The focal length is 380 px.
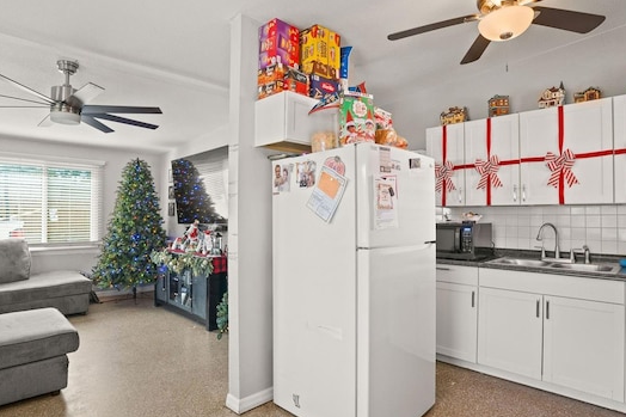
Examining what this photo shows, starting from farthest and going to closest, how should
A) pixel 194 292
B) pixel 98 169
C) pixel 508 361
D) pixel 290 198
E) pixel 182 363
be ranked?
pixel 98 169 → pixel 194 292 → pixel 182 363 → pixel 508 361 → pixel 290 198

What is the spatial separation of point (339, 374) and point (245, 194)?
4.06ft

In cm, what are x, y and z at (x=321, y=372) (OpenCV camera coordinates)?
(5, 92, 210)

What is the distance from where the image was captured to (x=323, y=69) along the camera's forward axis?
2.63 meters

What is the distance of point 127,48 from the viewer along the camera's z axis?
116 inches

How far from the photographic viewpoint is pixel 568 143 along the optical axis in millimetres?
2811

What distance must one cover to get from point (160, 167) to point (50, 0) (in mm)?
4633

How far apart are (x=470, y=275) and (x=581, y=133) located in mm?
1296

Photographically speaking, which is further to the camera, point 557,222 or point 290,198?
point 557,222

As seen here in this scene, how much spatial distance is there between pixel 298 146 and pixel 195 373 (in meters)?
1.98

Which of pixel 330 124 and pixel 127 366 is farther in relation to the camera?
pixel 127 366

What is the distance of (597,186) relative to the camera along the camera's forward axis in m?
2.69

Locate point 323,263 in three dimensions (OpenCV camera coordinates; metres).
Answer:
(0.06, 0.31, 2.10)

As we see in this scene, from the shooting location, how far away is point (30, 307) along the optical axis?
173 inches

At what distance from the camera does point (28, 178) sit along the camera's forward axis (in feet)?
18.2

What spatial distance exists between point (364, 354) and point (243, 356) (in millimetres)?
916

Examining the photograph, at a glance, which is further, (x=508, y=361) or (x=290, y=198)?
(x=508, y=361)

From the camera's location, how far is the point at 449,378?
2.83 m

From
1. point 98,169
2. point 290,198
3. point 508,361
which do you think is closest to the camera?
point 290,198

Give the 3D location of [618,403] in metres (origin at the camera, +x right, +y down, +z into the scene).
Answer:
(1.90, 1.21, 2.30)

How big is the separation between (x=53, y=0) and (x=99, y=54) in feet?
2.33

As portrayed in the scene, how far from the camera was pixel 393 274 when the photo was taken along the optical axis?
80.1 inches

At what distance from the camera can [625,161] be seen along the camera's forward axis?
258 centimetres
